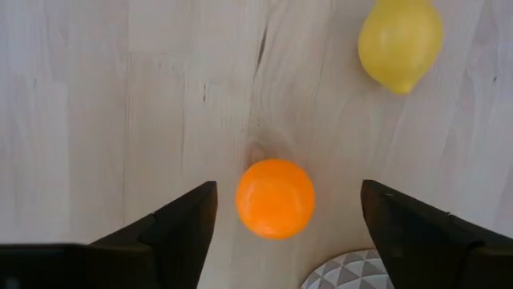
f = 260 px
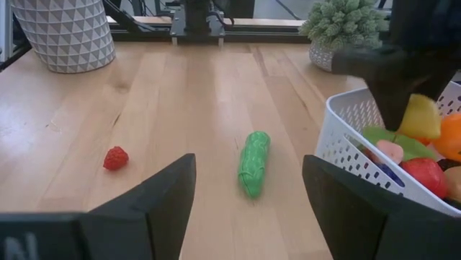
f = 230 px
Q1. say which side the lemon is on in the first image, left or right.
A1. Right.

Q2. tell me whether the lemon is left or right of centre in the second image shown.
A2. Right.

